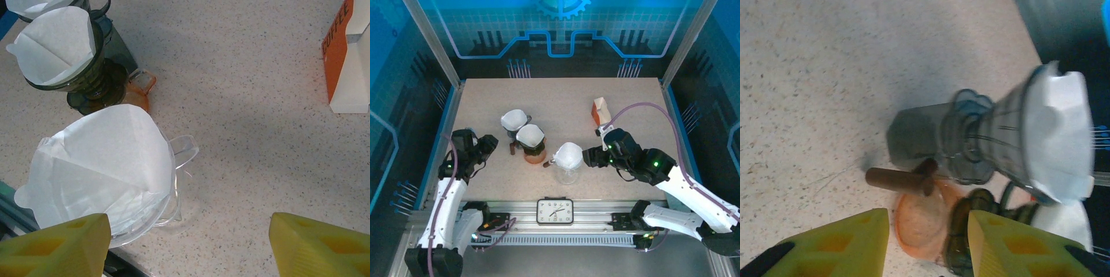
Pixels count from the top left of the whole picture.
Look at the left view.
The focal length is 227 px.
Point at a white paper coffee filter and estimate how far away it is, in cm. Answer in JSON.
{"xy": [99, 162], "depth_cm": 19.0}
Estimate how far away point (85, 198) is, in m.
0.184
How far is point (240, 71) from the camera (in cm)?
39.5
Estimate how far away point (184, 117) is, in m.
0.387
